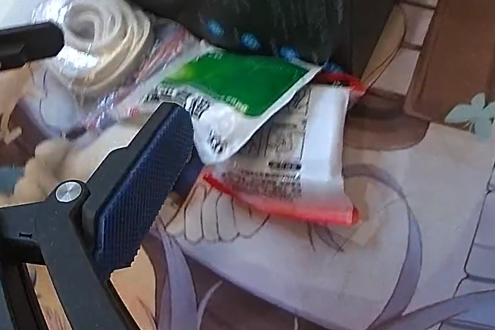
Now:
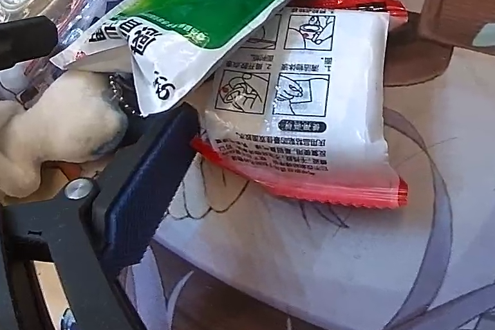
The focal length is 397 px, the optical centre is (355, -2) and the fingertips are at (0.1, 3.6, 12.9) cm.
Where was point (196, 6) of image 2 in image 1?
[233, 81]
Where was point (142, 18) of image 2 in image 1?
[194, 88]
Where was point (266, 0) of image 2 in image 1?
[290, 81]
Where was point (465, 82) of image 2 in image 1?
[437, 149]
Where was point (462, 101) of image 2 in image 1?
[434, 164]
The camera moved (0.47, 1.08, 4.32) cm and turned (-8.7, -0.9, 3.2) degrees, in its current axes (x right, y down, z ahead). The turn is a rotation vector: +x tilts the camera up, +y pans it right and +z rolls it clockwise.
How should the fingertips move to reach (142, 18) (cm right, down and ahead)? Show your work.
Same point in image 1: (194, 88)
Lens distortion: too large to triangulate
Depth ≈ 11.1 cm
Right of the camera ≈ -6.7 cm
Down from the camera ≈ 0.6 cm
Offset = (right, down, depth) - fingertips = (-6.7, 0.6, 11.1) - (0.1, 3.6, 12.9) = (-6.8, -3.0, -1.8) cm
Between the fingers? no
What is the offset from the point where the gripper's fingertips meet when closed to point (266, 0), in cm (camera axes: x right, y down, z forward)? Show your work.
Same point in image 1: (290, 81)
Lens distortion: small
With the camera's turn undone = (290, 81) rotated by (8.7, 0.9, -3.2) degrees = (301, 23)
Parallax in x = 301 - 266 = 35 px
Pixels from centre = 301 - 355 = -54 px
Depth = (focal length × move right - pixels from centre × move ahead) / parallax = (397 × 0.47 - (-54) × 4.32) / 35 = (186.59 - (-233.28)) / 35 = 419.87 / 35 = 12.0 cm
Right of the camera = (x - centre x) × depth / focal length = (266 - 355) × 12.0 / 397 = -2.7 cm
Down from the camera = (y - centre y) × depth / focal length = (0 - (-2)) × 12.0 / 397 = 0.1 cm
Offset = (right, down, depth) - fingertips = (-2.7, 0.1, 12.0) - (0.1, 3.6, 12.9) = (-2.8, -3.5, -0.9) cm
Between the fingers? no
